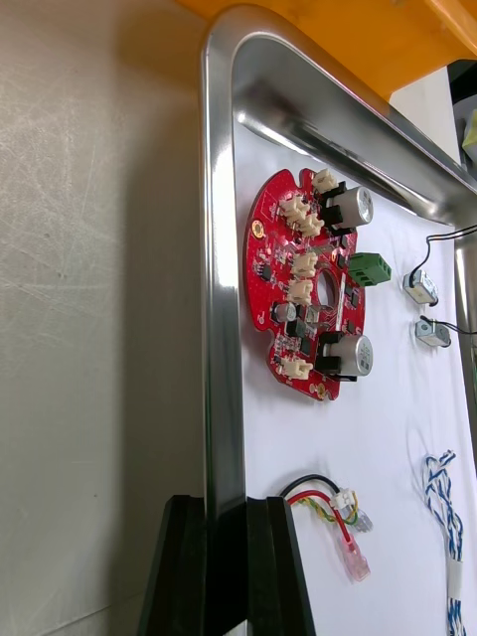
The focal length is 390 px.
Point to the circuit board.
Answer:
[303,289]

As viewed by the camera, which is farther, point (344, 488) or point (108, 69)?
point (344, 488)

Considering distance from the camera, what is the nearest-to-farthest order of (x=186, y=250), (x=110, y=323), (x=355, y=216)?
(x=110, y=323)
(x=186, y=250)
(x=355, y=216)

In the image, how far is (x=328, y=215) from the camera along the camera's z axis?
0.176 metres

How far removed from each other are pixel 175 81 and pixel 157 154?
1.36 inches

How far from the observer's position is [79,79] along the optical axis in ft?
0.417

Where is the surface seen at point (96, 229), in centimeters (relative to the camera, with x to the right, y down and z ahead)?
(-4.2, -2.8, 12.4)

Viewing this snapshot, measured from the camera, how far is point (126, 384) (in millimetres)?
123

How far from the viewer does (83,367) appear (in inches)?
4.54

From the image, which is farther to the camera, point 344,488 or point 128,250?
point 344,488

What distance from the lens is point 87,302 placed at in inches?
4.68

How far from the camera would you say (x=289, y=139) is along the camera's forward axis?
0.185 meters

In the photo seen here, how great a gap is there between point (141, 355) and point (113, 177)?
0.196 feet

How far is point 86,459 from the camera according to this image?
0.112m

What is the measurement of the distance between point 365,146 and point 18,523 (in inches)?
8.48

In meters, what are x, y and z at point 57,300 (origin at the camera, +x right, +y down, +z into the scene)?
(-0.050, -0.005, 0.113)

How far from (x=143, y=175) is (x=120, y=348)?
2.41 inches

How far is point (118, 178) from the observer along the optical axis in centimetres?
13.1
